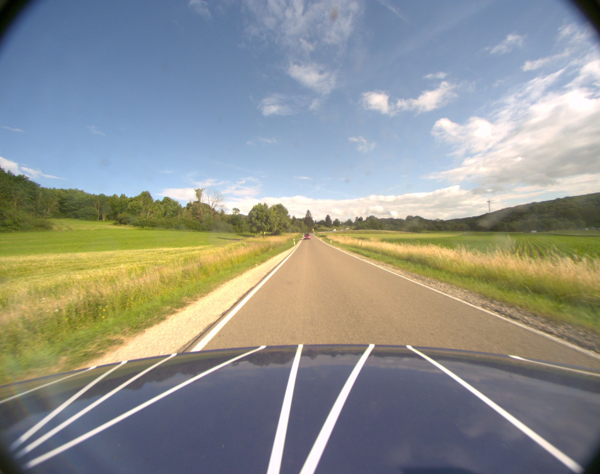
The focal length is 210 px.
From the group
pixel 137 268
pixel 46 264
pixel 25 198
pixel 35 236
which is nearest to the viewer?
pixel 137 268

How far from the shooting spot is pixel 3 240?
38.6 m

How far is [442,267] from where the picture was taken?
8992mm

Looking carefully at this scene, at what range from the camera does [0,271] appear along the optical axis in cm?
1402

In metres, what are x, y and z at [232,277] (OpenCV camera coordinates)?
(-3.04, 1.70, 9.30)

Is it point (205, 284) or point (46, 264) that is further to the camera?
point (46, 264)

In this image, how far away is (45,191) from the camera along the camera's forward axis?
191 ft

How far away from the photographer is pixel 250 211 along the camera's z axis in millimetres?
58502

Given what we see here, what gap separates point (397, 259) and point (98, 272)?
17.5 m

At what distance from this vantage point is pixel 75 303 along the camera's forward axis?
5.90 m

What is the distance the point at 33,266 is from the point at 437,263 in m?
27.2

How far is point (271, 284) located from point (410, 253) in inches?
329

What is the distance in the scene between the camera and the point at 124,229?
66.3m

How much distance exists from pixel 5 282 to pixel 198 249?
15.5 m

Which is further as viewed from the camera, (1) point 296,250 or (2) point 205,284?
(1) point 296,250

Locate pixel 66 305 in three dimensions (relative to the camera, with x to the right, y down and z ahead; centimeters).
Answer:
(-634, 178, 570)

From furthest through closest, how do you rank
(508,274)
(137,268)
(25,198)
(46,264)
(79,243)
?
(25,198), (79,243), (46,264), (137,268), (508,274)

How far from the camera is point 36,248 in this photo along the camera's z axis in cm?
3036

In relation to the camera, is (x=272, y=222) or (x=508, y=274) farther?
(x=272, y=222)

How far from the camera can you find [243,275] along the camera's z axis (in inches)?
402

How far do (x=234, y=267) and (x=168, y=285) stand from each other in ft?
14.1

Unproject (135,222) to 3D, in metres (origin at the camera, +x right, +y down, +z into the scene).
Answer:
(-55.89, -5.68, 71.12)

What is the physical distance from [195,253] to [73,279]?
11.4 m
